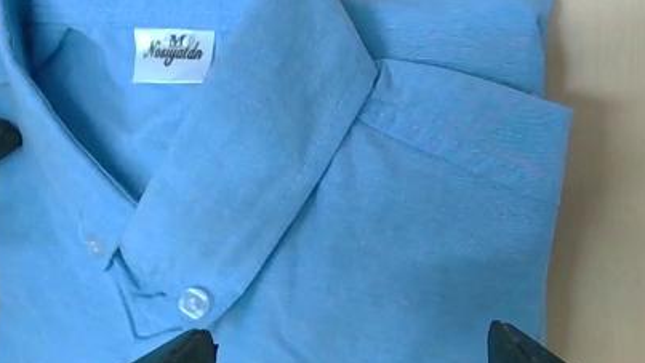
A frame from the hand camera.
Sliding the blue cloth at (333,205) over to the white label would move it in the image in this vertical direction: up.
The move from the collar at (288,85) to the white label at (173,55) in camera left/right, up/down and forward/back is 4.2 centimeters to the left, 1.6 centimeters up and 1.8 centimeters forward.
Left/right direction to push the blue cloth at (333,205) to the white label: left.
